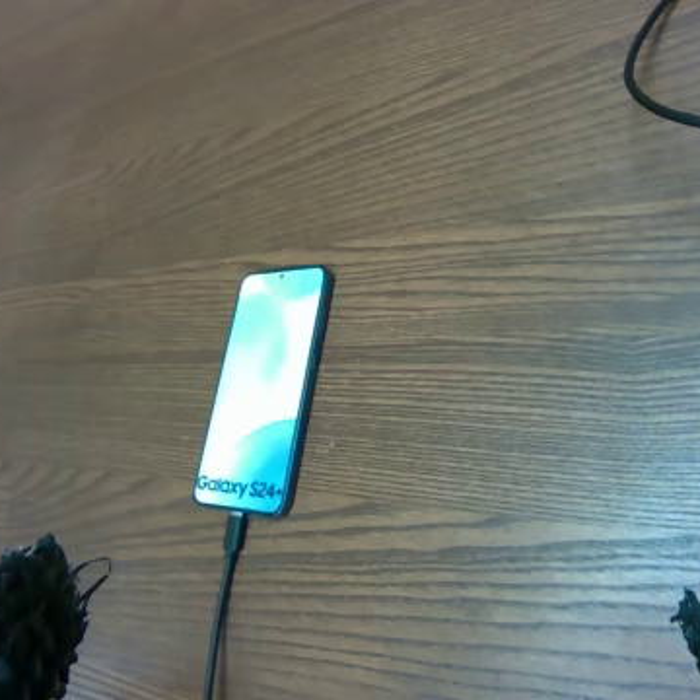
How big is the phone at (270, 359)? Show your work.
Real size ≈ 15.6 cm
Edges: (240, 510), (288, 270)
Size in the image = √((288 - 240)² + (510 - 270)²) = 245 px
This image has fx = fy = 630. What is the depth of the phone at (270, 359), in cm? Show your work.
Depth = focal length · real size / size in the image = 630 · 15.6 / 245 = 40.1 cm
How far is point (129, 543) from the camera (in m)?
0.422
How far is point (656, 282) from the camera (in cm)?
30.7
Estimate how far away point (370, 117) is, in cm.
44.5
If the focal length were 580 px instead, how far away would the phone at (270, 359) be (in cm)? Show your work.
Depth = focal length · real size / size in the image = 580 · 15.6 / 245 = 36.9 cm
